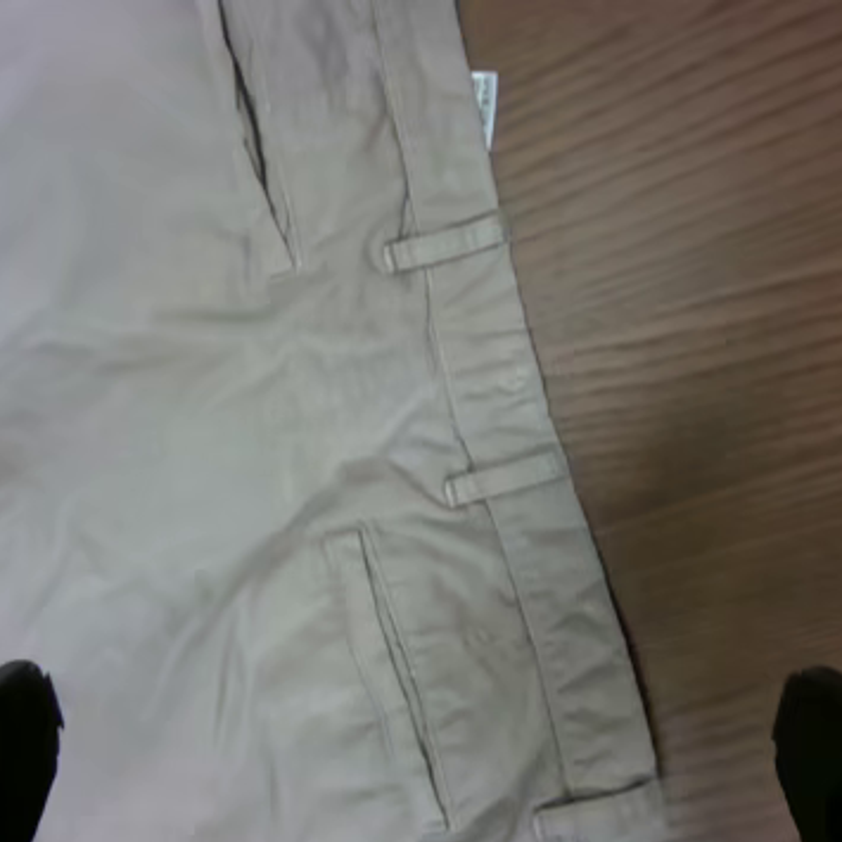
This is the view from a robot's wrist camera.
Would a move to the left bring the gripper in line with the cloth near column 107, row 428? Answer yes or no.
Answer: yes
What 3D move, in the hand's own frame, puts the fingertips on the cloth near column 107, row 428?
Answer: left: 6.1 inches, down: 3.5 inches and forward: 10.8 inches
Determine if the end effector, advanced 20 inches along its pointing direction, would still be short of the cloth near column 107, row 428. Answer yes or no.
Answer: no
